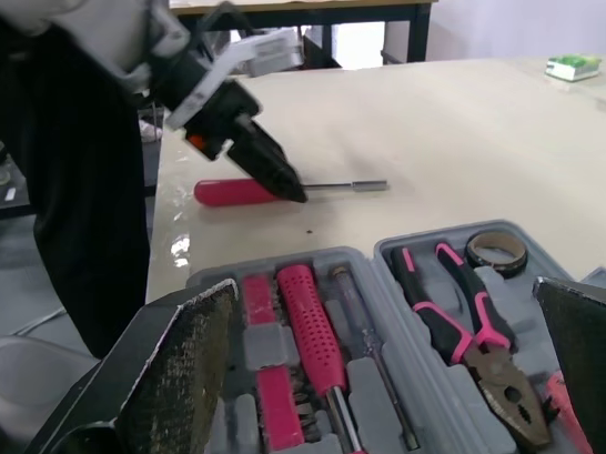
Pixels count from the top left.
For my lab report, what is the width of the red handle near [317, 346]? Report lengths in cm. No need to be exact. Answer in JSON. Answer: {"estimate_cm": 2}
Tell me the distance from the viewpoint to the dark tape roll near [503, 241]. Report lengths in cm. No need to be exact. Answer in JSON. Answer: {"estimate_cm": 32}
